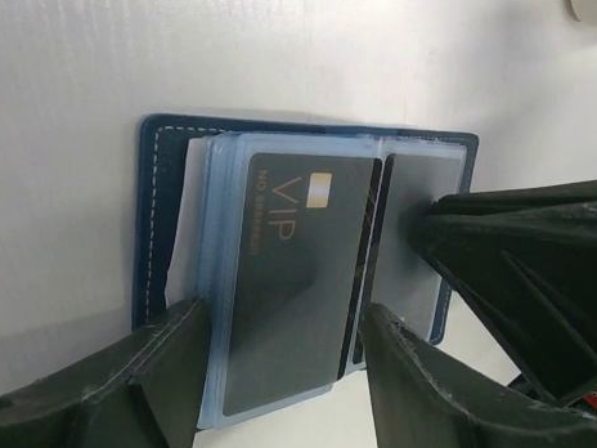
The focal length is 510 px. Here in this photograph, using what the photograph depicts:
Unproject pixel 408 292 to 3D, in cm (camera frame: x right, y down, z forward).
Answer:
(4.7, 3.0, 21.9)

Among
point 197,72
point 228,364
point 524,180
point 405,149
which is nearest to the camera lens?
point 197,72

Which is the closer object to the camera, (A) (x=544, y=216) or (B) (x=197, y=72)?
(B) (x=197, y=72)

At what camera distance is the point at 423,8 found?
0.19 meters

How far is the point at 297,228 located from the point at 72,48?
8.0cm

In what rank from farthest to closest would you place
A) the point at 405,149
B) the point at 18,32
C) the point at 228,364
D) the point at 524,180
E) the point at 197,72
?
the point at 524,180 → the point at 405,149 → the point at 228,364 → the point at 197,72 → the point at 18,32

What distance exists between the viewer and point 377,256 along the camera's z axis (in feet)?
0.64

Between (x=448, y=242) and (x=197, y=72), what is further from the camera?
(x=448, y=242)

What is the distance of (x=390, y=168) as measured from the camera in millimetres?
186

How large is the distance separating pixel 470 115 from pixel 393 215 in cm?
6.7

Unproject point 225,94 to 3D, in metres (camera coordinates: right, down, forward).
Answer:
(-0.021, -0.036, 0.145)

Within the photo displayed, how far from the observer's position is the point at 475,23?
8.28 inches

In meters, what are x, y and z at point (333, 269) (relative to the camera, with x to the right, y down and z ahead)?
(0.012, 0.016, 0.180)

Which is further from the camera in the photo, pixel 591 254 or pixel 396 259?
pixel 396 259

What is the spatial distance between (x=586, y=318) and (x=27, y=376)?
170 millimetres

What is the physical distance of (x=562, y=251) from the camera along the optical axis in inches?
6.44

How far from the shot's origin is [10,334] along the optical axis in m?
0.12

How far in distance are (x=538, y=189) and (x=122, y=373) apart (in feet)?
0.55

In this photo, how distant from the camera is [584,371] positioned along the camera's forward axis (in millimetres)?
167

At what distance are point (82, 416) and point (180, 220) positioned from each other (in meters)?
0.08

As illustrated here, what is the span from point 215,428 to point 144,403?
3.39 inches

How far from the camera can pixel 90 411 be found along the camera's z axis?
6.8 centimetres

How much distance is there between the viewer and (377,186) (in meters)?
0.18
